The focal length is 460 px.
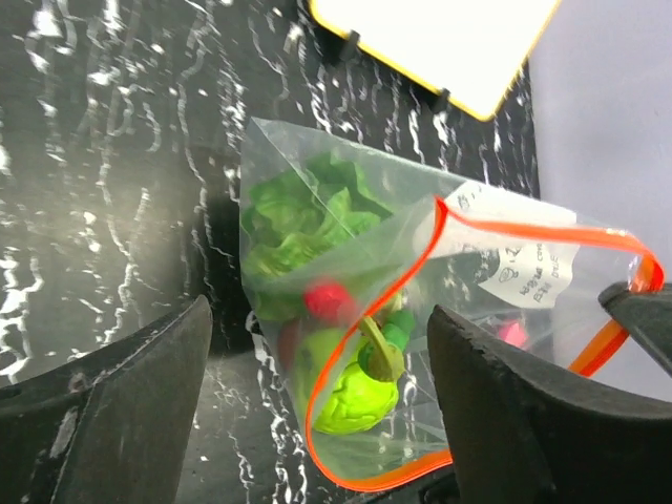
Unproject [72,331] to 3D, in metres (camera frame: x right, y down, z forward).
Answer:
(-0.192, 0.058, 0.323)

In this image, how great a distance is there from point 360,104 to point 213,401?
1.133 ft

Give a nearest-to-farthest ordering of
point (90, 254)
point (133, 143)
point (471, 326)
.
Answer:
point (471, 326) < point (90, 254) < point (133, 143)

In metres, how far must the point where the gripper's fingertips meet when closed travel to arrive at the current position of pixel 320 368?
0.094

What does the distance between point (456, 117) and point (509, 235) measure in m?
0.452

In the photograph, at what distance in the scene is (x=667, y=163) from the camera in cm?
64.3

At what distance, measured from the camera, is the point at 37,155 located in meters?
0.315

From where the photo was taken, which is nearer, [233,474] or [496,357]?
[496,357]

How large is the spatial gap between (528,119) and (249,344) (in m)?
0.580

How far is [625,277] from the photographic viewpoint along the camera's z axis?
203mm

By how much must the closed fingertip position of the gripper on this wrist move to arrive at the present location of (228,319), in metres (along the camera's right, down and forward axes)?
(-0.089, 0.040, 0.249)

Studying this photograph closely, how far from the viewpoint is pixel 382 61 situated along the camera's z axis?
53.4cm

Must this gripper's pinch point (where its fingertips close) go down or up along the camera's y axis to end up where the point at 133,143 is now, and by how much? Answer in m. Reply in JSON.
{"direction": "up", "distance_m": 0.107}

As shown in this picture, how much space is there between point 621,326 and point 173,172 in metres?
0.329

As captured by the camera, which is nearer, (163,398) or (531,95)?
(163,398)

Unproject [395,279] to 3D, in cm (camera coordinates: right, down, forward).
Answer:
(2.7, 1.3, 21.1)

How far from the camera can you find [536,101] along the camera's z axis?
0.753 metres

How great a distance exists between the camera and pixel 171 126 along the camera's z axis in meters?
0.376

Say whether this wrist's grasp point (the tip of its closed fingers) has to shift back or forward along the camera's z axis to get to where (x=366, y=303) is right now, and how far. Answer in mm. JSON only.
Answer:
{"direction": "forward", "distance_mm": 70}

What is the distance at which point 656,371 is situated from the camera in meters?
0.661

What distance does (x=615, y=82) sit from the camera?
2.260 ft

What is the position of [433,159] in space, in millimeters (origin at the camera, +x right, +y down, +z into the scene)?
(123, -118, 580)

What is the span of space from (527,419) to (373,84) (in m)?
0.498

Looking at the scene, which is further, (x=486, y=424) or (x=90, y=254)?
(x=90, y=254)

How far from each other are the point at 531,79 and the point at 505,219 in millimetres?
643

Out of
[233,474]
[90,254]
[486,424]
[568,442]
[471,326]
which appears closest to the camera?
[568,442]

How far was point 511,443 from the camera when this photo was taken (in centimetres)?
8.2
